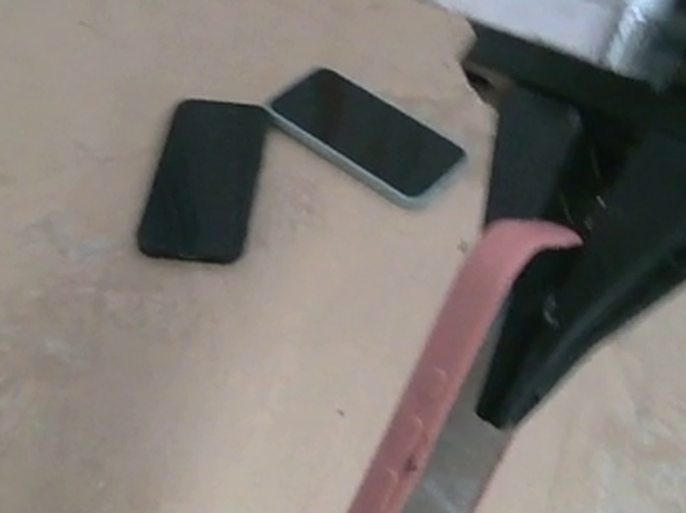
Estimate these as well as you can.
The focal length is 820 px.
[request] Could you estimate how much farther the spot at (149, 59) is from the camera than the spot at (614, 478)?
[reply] by 207 millimetres
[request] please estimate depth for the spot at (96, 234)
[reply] Maybe 539 millimetres.
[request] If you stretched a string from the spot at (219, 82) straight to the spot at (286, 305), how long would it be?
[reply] approx 227 millimetres
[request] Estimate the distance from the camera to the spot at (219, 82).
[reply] The depth is 652 millimetres.
